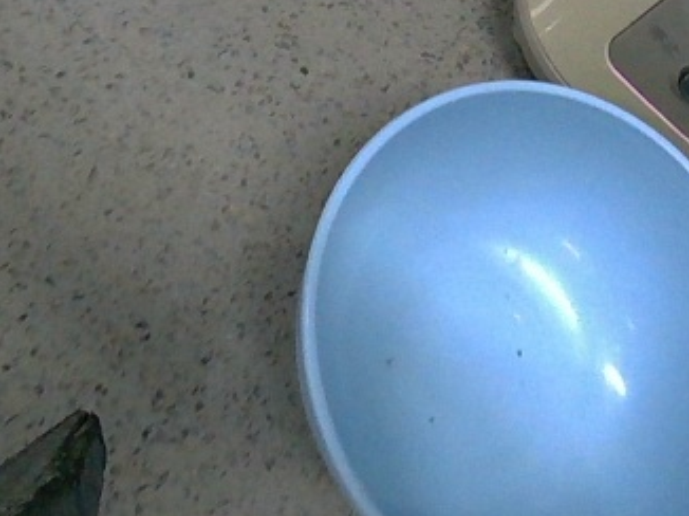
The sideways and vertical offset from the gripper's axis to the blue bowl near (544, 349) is 4.5 centimetres right and 8.0 centimetres down.
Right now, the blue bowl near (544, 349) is 16.7 centimetres from the gripper tips.
